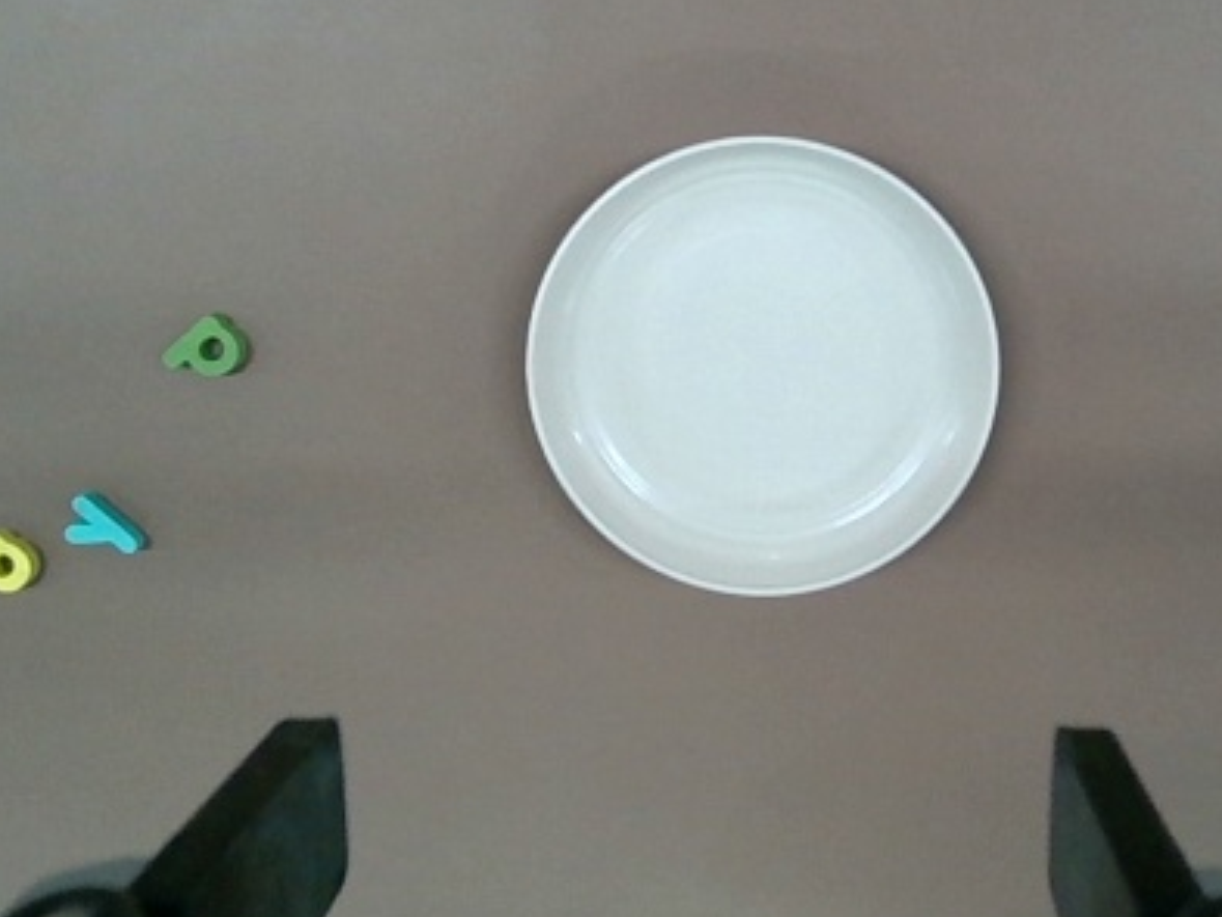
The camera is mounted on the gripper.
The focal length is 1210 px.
| object width the beige plate seen at (760, 365) | 7.8 in |
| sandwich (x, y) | no sandwich visible |
| pixel of the olive-green letter | (203, 346) |
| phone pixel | no phone in view |
